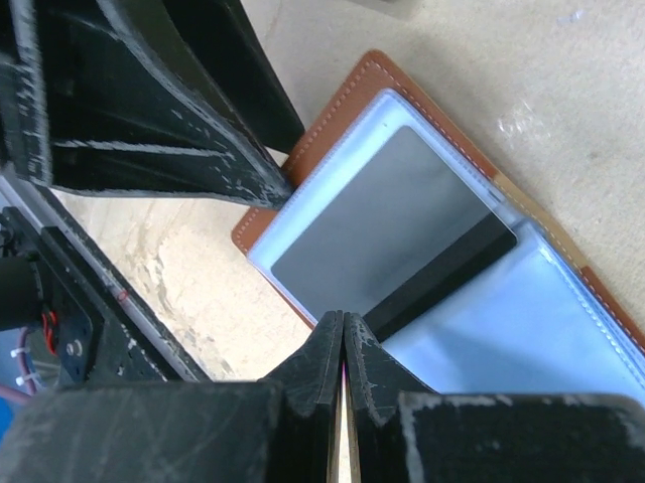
Depth estimate for pixel (643, 252), please. In inches, please.
4.9
Give the depth of pixel (636, 212) relative to the camera. In inches, please.
4.9
Range to pixel (4, 92) in inches?
4.3
What's the distance from my viewpoint to pixel (380, 248) in inches?
6.2
I want to know how far pixel (304, 357) is from the camera. In inches, please.
3.8
